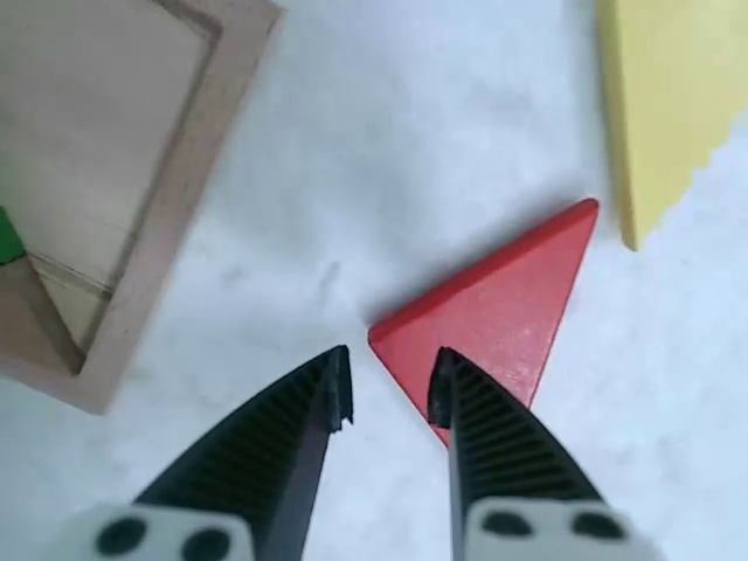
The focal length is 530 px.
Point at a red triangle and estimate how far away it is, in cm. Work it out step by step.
Pixel: (497, 312)
Opposite edges: (477, 263), (542, 370)
Apparent span = √((542 - 477)² + (370 - 263)²) = 125 px
Actual span ≈ 3.6 cm
Distance = focal length · actual span / apparent span = 530 · 3.6 / 125 = 15.3 cm
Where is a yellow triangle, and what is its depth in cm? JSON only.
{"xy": [673, 53], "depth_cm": 11.9}
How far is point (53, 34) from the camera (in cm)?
12.1
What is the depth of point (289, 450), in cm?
9.2
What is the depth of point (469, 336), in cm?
14.3
